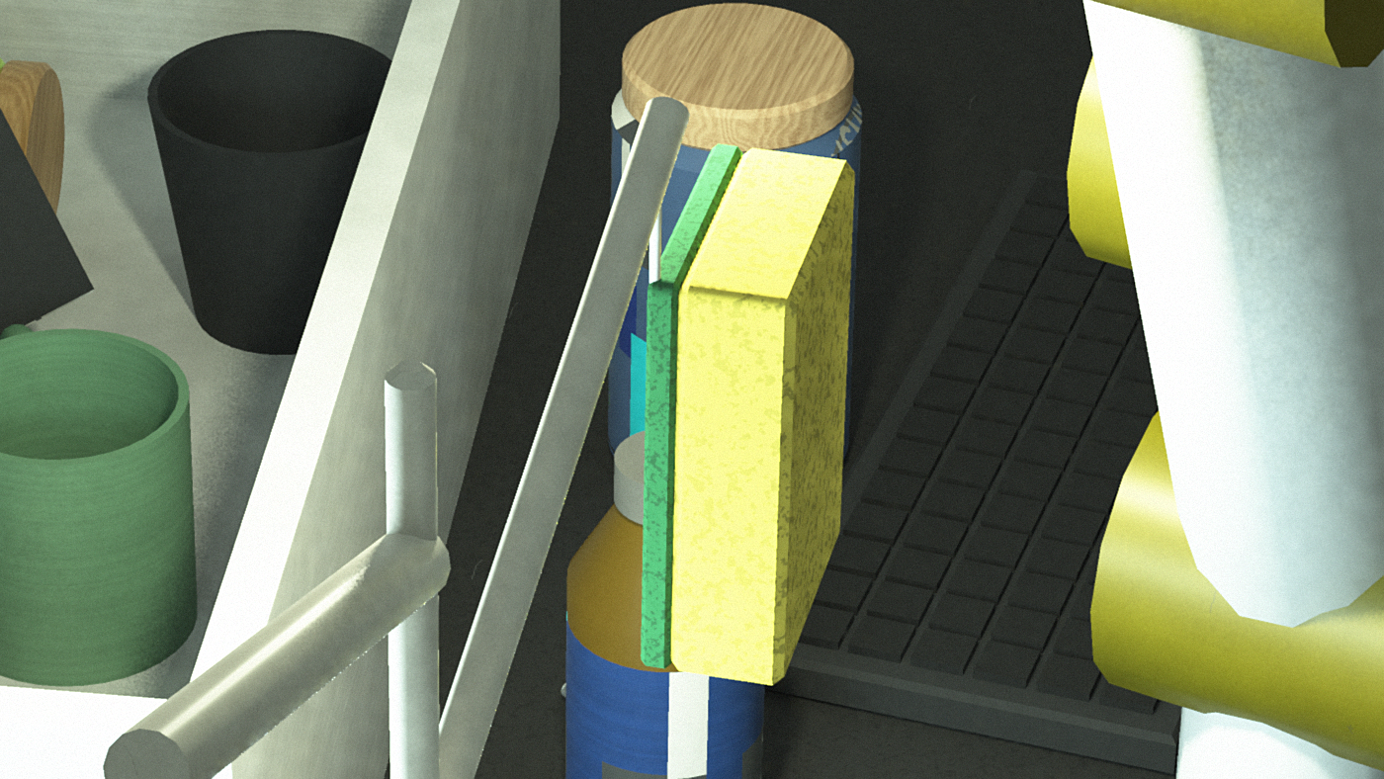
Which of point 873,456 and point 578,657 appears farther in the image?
point 873,456

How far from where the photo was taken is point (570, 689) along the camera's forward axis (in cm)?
146.8

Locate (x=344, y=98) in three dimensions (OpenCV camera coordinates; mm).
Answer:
(-113, -95, 1726)

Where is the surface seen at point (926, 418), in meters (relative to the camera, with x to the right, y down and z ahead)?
(0.073, 0.009, 1.660)

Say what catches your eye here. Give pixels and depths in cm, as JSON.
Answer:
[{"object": "sponge", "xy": [745, 412], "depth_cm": 103.6}, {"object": "cup", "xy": [262, 171], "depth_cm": 166.0}]

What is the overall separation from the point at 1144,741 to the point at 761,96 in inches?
8.76

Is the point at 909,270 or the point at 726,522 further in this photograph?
the point at 909,270

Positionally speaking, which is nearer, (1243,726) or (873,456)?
(1243,726)

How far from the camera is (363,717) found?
147.5cm

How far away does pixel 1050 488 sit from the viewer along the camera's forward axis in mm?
1628

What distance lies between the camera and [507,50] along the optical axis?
5.538 feet

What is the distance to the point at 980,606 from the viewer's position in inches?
61.96

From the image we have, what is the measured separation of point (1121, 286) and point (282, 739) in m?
0.479

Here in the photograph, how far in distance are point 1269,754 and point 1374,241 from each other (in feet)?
0.600

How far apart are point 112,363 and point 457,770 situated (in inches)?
26.54

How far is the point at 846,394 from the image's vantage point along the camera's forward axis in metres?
1.647

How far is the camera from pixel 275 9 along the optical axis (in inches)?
71.76

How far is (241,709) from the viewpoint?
0.769m
